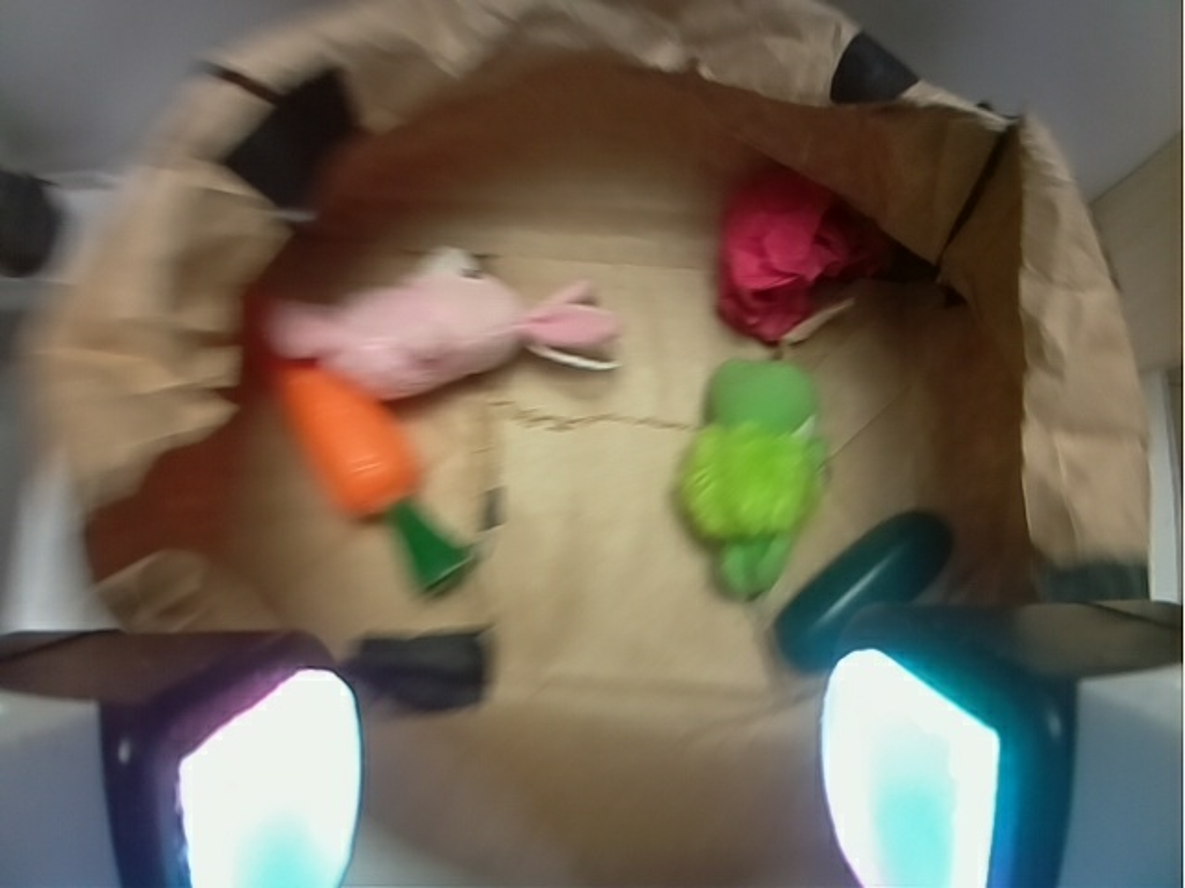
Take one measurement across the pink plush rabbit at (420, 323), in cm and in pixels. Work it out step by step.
Actual span ≈ 10.7 cm
Opposite edges: (277, 352), (589, 290)
Span in pixels = sqrt((589 - 277)^2 + (352 - 290)^2) = 318 px
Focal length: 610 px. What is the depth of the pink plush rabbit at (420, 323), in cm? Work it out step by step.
Distance = focal length * actual span / span in pixels = 610 * 10.7 / 318 = 20.5 cm
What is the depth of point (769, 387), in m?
0.196
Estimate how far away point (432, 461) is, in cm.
21.9
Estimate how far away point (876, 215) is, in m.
0.189
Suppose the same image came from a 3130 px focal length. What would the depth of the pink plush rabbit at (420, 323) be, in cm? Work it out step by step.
Distance = focal length * actual span / span in pixels = 3130 * 10.7 / 318 = 105.3 cm
